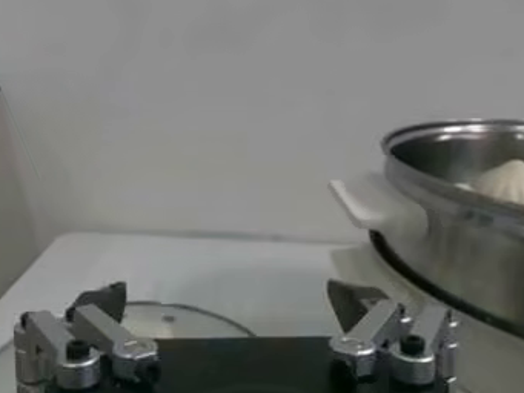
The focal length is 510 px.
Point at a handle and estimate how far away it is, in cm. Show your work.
Position in the image: (380, 211)
Endpoints: (335, 199), (420, 206)
Apparent size = √((420 − 335)² + (206 − 199)²) = 85 px
Real size ≈ 5.6 cm
Depth = focal length × real size ÷ apparent size = 510 × 5.6 ÷ 85 = 33.6 cm
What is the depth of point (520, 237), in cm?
25.8
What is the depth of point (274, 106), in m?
0.687
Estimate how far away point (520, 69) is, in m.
0.634
